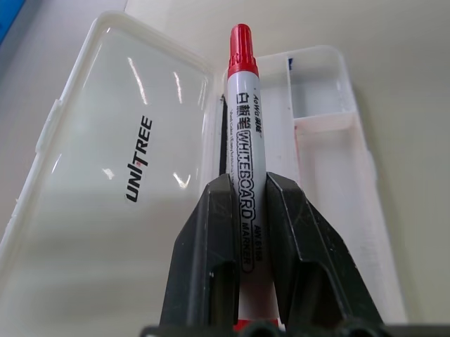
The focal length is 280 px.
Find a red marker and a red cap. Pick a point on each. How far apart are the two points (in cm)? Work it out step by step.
Red marker: at (246, 133), depth ≈ 9.9 cm
Red cap: at (242, 60), depth ≈ 10.9 cm
Gap across the image ≈ 3.1 cm
Depth gap = 10.9 - 9.9 = 1.0 cm
Total distance = √(gap across the image² + depth gap²) = √(3.1² + 1.0²) = 3.3 cm
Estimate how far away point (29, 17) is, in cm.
37.4
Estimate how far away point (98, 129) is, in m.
0.144
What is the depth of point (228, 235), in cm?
6.5
